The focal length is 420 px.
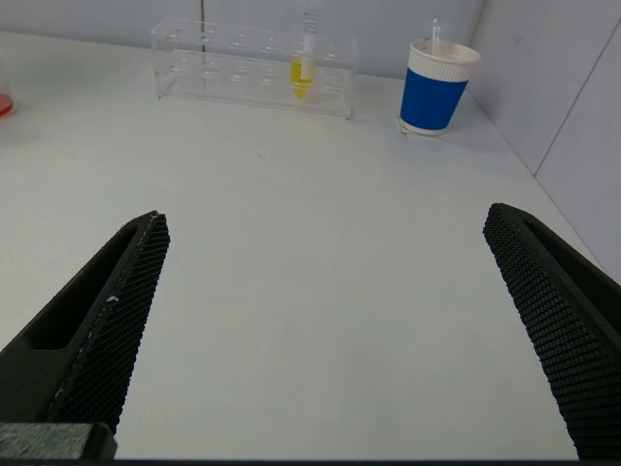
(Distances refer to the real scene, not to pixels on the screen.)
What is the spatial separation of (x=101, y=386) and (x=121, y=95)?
1.604 ft

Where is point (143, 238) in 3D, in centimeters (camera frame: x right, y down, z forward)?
(-4.4, 0.1, 10.9)

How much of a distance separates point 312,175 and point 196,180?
0.11m

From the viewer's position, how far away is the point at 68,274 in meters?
0.27

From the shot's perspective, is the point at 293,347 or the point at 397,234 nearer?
the point at 293,347

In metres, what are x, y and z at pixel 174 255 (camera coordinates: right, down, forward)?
(-0.098, 0.016, 0.298)

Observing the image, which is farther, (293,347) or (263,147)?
(263,147)

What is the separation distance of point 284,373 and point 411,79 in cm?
37.4

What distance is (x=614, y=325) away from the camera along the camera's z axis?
8.6 centimetres

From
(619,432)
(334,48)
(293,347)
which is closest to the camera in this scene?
(619,432)

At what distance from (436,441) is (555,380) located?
149 millimetres

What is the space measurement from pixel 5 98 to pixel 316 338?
41.2cm

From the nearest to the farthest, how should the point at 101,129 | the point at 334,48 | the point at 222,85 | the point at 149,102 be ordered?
the point at 101,129
the point at 149,102
the point at 222,85
the point at 334,48

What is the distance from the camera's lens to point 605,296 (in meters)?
0.09

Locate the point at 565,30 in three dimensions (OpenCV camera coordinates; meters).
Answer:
(0.257, -0.205, 0.434)

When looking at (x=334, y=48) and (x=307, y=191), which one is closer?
(x=307, y=191)

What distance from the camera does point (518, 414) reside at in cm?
23.6

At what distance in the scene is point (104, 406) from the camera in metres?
0.08

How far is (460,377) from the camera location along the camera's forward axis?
0.823ft

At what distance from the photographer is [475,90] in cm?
63.4

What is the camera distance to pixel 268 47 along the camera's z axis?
25.47 inches

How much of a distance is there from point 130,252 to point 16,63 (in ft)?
1.93

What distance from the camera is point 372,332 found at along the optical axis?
0.27 metres
